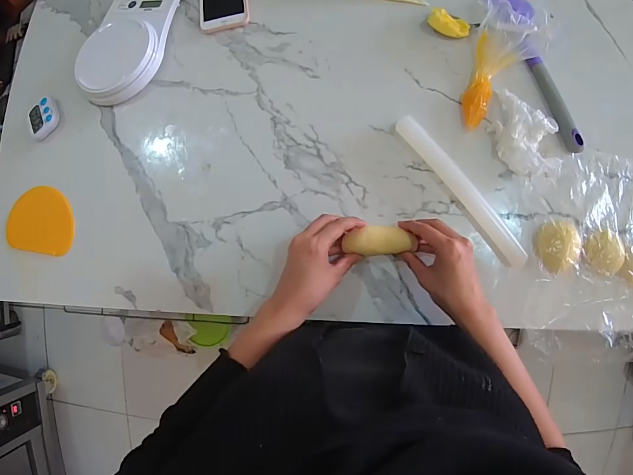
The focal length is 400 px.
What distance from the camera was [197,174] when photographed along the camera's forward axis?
0.49 meters

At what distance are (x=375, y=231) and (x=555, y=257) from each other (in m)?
0.22

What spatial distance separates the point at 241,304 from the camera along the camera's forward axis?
479 millimetres

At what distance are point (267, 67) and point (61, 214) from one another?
35.7cm

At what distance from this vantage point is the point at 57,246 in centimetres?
49.8

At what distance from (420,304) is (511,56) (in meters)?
0.36

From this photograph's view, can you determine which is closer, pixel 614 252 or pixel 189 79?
pixel 614 252

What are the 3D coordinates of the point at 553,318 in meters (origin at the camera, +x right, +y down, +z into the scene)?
(0.295, 0.089, 0.427)

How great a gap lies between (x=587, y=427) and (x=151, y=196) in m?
1.70

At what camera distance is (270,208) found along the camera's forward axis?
0.48 m

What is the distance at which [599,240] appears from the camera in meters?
0.42

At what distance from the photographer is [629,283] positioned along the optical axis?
1.338 feet

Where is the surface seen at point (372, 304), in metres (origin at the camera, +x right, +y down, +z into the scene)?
(0.066, 0.079, 0.466)

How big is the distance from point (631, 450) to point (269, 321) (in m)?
1.82

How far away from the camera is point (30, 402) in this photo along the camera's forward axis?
113.2 cm

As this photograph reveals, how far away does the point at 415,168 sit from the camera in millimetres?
474

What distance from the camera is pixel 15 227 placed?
50.4cm

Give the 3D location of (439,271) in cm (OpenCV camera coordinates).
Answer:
(13.0, 3.3, 40.7)

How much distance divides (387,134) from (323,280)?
0.20m

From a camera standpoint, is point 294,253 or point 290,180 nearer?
point 294,253
